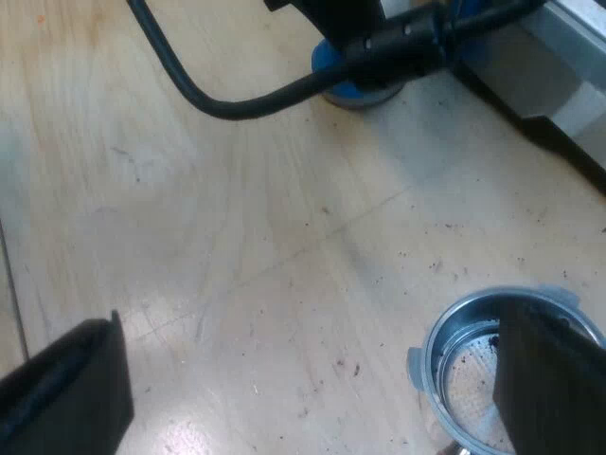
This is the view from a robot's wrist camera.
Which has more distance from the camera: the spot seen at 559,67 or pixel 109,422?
My answer is the spot seen at 559,67.
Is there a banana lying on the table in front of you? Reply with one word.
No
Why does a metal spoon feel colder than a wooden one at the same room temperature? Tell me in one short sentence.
Metal conducts heat away from your skin faster than wood does.
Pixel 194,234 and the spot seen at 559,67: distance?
It's about 169mm.
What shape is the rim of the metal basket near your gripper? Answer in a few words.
Round, like a circle.
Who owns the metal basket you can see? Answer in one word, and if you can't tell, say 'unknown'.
Unknown
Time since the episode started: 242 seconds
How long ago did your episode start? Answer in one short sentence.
The episode started 242 seconds ago.
